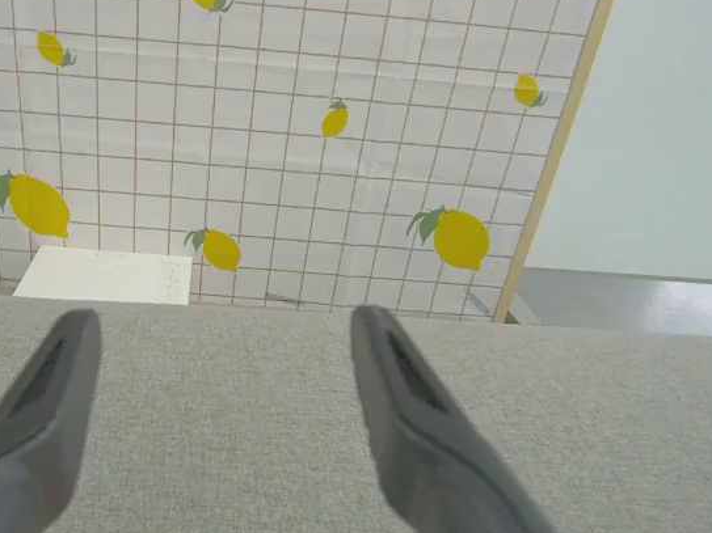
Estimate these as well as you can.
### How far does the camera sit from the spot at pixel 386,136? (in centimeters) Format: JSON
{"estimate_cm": 88.3}

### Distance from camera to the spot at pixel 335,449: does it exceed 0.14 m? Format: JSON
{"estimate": true}

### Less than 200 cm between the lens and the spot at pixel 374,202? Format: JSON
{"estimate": true}

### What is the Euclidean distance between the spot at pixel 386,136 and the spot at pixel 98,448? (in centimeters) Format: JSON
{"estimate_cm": 68.2}

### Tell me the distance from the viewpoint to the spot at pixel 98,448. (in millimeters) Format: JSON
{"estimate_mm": 268}

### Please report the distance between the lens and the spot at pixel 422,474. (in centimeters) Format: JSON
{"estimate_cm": 8.7}

